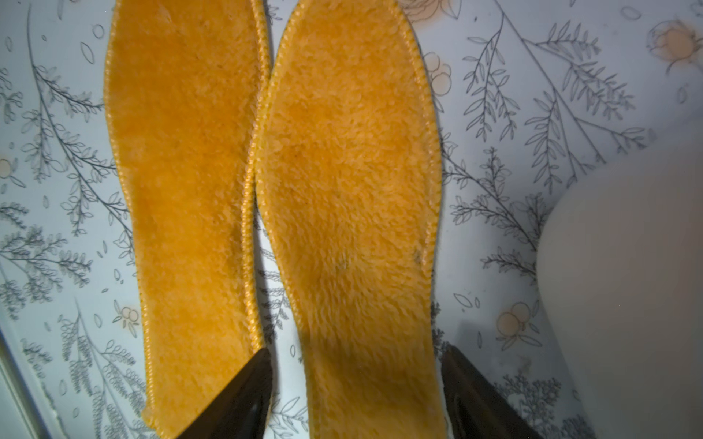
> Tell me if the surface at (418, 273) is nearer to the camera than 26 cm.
yes
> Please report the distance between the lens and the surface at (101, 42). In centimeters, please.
12.0 cm
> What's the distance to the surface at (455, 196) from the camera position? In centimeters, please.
11.0 cm
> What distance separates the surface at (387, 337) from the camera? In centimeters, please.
10.7 cm
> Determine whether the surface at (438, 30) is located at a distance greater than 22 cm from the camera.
no
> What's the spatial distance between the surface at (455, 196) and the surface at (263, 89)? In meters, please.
0.096 m
